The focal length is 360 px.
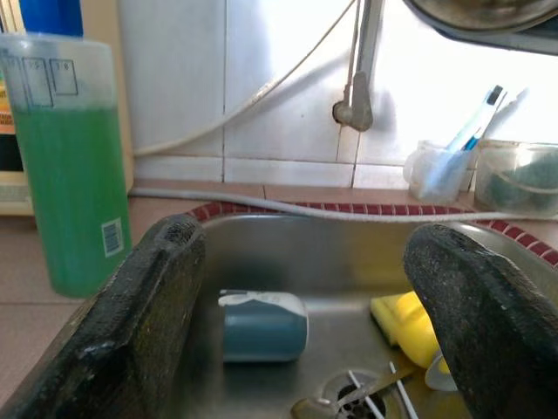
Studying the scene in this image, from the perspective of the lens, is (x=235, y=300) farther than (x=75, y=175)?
Yes

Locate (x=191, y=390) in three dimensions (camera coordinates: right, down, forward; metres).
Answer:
(-0.088, 0.178, 0.338)

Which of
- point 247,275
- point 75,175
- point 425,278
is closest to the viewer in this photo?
point 425,278

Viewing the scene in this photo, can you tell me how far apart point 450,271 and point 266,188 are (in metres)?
0.421

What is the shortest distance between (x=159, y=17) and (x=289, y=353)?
0.420 metres

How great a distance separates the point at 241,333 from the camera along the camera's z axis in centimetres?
37.4

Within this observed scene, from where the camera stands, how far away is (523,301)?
0.207ft

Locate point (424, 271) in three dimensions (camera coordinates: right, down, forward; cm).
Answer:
(3.8, 1.7, 9.4)

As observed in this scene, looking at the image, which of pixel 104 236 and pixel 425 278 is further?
pixel 104 236

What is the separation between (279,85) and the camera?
0.458 metres

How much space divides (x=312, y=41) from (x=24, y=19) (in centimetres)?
32.3

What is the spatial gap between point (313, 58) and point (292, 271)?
0.905 ft

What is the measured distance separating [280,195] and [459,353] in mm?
406

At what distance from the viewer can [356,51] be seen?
0.426 meters

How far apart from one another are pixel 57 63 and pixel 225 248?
0.873 ft

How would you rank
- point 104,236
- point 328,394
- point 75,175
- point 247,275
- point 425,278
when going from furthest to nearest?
point 247,275 → point 328,394 → point 104,236 → point 75,175 → point 425,278

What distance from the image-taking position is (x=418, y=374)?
1.334ft

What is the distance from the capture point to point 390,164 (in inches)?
20.49

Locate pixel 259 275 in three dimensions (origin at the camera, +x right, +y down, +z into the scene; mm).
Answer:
(-29, 88, 454)

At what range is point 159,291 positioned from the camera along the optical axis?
67mm

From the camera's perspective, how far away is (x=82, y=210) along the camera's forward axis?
0.228 m

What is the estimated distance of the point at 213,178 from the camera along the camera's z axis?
497mm

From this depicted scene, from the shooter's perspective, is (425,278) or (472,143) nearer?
(425,278)
